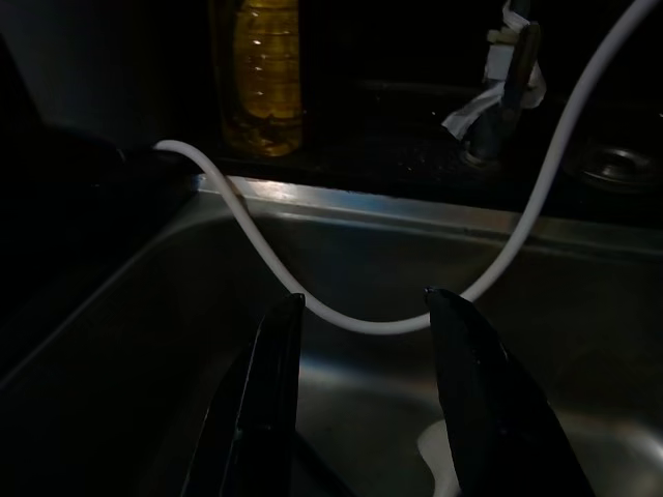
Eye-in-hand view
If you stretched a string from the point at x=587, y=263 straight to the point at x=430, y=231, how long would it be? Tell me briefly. Just about 12.2 cm.
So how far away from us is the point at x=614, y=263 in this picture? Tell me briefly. 31.7 cm or so.
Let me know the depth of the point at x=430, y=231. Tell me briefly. Looks like 34.4 cm.
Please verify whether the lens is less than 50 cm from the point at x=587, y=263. Yes
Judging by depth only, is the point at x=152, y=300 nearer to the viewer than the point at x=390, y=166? Yes
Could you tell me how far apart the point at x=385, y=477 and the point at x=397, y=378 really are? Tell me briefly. Estimated: 8.7 cm.
